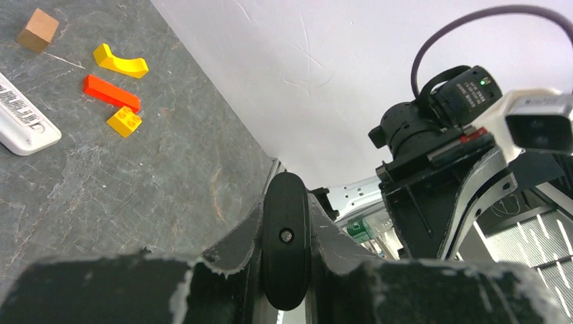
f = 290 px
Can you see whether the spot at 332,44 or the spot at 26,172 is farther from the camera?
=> The spot at 332,44
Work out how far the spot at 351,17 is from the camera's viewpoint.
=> 68.7 cm
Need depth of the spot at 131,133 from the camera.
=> 42.5 cm
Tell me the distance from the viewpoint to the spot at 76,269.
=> 3.3 cm
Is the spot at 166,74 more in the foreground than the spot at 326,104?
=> Yes
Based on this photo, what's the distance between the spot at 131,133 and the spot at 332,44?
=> 51.0 cm
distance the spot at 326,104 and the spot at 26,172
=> 63.4 cm
